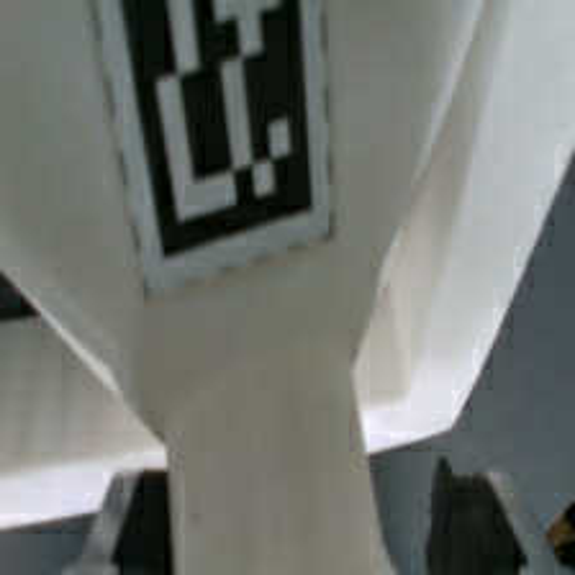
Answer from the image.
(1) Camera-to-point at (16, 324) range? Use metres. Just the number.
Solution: 0.126
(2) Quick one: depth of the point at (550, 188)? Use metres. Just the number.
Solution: 0.080
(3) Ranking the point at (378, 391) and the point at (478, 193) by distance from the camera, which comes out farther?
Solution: point at (378, 391)
